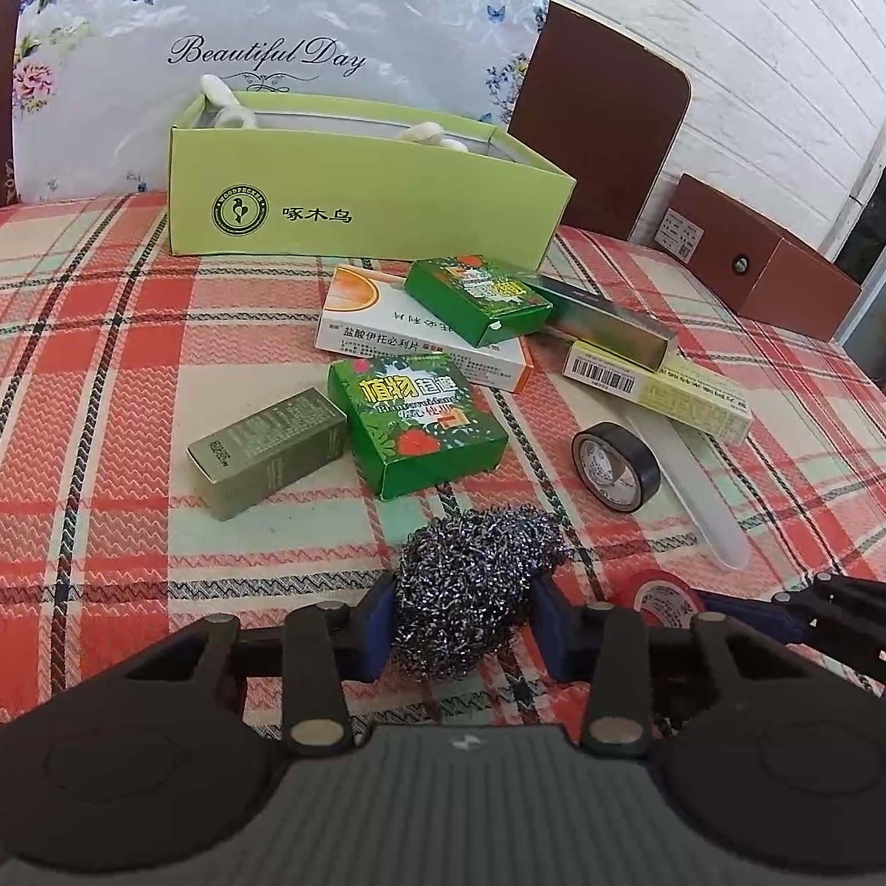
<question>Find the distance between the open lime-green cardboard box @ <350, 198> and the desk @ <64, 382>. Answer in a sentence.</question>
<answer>The direct distance between the open lime-green cardboard box @ <350, 198> and the desk works out to 204 millimetres.</answer>
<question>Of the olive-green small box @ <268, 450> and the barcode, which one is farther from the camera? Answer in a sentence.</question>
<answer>Between the barcode and the olive-green small box @ <268, 450>, the more distant from the lens is the barcode.</answer>
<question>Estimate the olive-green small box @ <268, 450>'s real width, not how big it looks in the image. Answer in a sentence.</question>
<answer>To grasp the olive-green small box @ <268, 450>, the gripper must open about 31 millimetres.</answer>
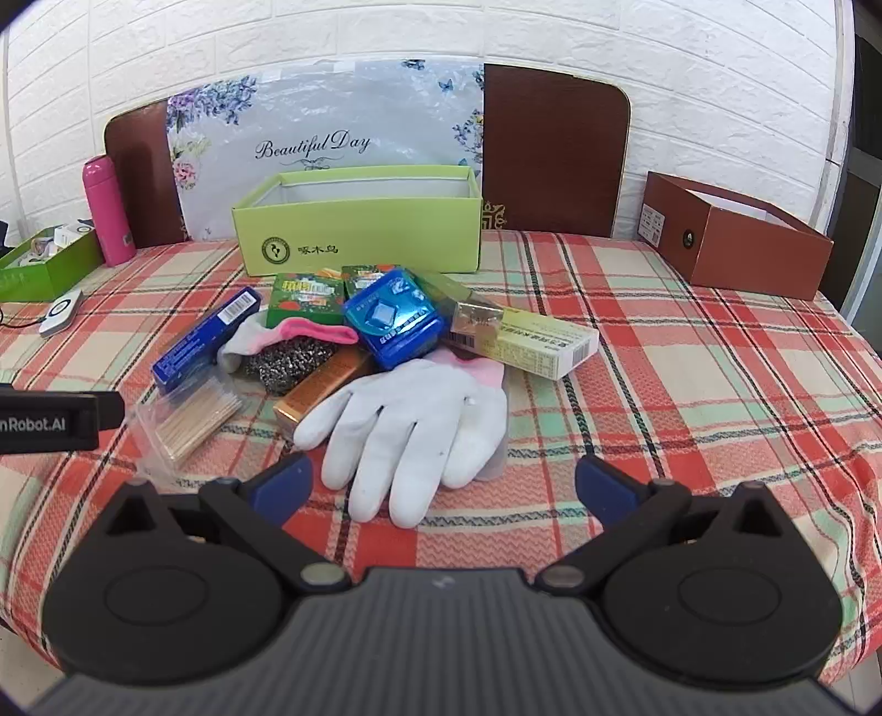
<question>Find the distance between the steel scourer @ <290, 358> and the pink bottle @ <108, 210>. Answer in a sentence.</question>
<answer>The direct distance between the steel scourer and the pink bottle works out to 551 millimetres.</answer>
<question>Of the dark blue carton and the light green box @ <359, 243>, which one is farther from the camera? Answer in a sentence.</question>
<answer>Between the light green box @ <359, 243> and the dark blue carton, the more distant from the lens is the light green box.</answer>
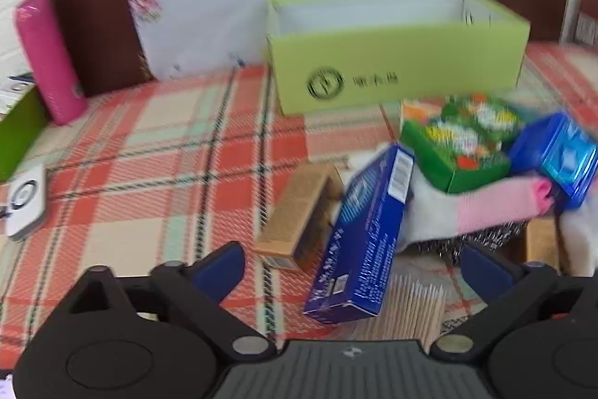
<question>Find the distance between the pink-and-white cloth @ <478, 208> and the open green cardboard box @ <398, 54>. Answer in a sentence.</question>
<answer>The direct distance between the pink-and-white cloth and the open green cardboard box @ <398, 54> works out to 189 millimetres.</answer>
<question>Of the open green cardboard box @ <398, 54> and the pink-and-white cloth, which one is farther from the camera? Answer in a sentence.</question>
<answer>Between the pink-and-white cloth and the open green cardboard box @ <398, 54>, the more distant from the lens is the open green cardboard box.</answer>
